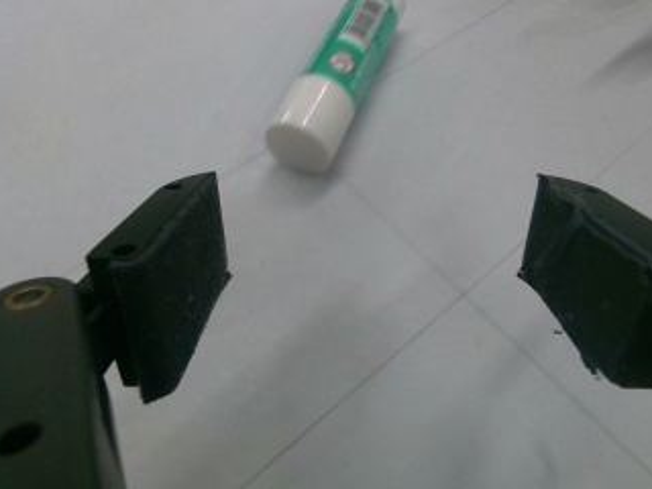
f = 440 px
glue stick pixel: <339, 86>
